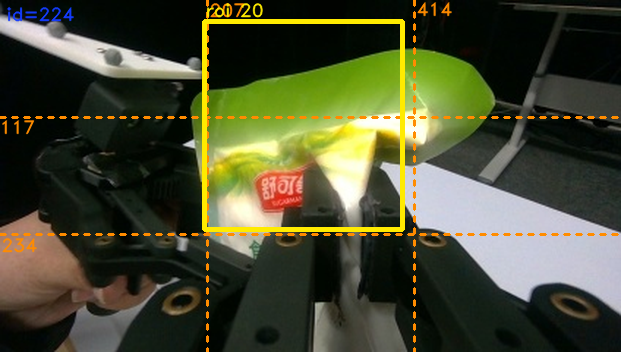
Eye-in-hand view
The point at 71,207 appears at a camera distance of 0.135 m.
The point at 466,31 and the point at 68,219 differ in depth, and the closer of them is the point at 68,219.
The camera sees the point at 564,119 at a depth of 1.813 m.
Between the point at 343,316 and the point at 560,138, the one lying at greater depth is the point at 560,138.
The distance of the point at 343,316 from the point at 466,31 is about 2.168 m.
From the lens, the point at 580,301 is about 0.057 m away.
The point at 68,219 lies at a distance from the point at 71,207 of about 0.006 m.
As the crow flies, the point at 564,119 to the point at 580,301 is 2.285 m.
